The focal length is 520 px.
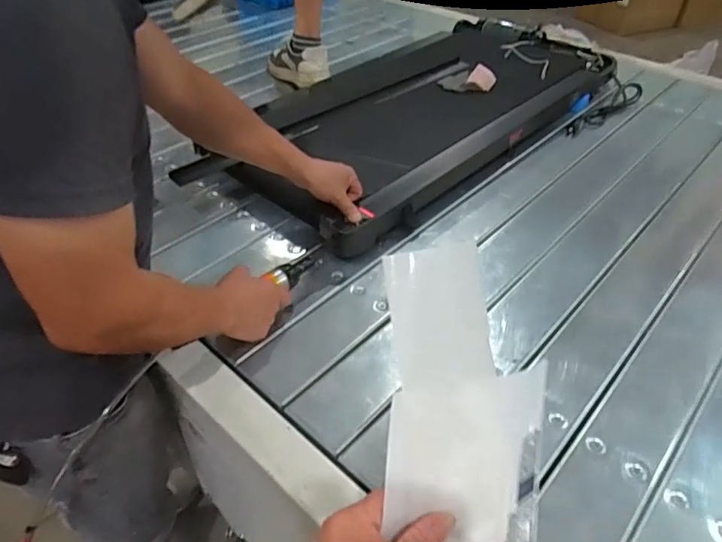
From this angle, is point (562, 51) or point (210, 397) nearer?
point (210, 397)

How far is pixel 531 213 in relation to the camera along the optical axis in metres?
1.035

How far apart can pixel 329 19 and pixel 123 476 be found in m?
1.770

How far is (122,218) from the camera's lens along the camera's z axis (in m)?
0.459

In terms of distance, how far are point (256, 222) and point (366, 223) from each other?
245 millimetres

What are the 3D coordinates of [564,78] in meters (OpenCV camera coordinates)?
(0.529, -0.500, 1.365)

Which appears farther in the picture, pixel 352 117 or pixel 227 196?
pixel 352 117

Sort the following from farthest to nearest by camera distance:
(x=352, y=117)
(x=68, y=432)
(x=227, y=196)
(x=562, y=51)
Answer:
(x=562, y=51) > (x=352, y=117) > (x=227, y=196) > (x=68, y=432)

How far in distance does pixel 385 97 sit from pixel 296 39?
0.312 metres

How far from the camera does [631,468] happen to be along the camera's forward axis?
0.636 metres

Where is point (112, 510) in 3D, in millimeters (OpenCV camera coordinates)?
(-341, 328, 719)

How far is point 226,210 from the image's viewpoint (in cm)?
104.3

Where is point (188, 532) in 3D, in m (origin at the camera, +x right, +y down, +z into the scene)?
(-0.396, 0.600, 1.204)

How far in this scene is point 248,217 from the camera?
102.7 centimetres

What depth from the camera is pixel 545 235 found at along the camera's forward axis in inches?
38.40

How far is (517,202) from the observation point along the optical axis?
41.82 inches

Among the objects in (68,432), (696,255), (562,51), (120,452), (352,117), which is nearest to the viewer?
(68,432)

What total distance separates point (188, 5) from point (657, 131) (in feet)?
4.026

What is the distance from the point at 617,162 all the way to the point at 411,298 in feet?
3.478

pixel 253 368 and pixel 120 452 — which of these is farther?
pixel 253 368

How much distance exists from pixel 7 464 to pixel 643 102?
5.207 feet

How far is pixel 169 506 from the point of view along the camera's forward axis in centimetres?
87.3

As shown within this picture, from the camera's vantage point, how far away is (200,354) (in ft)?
2.461
